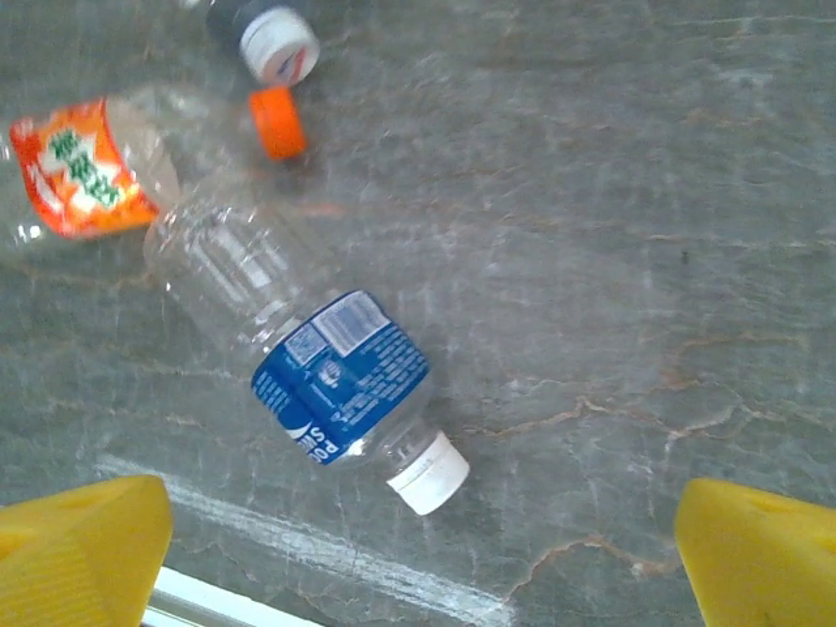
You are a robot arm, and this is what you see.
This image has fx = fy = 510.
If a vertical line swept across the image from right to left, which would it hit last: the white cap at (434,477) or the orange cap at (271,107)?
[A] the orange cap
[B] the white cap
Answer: A
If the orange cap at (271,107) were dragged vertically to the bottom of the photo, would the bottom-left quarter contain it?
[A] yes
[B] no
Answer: A
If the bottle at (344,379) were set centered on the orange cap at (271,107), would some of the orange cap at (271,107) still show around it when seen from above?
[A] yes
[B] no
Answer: B
